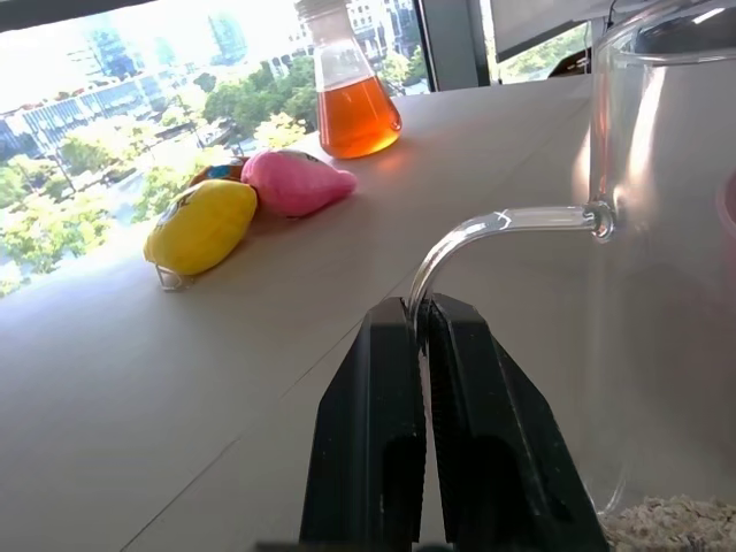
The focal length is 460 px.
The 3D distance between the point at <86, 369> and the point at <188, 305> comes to 8.0 cm.
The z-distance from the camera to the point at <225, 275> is 37.3 cm.
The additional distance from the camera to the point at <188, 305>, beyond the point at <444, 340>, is 27.3 cm.
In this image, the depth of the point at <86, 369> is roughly 31.1 cm.
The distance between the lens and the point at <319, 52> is 47.4 cm.
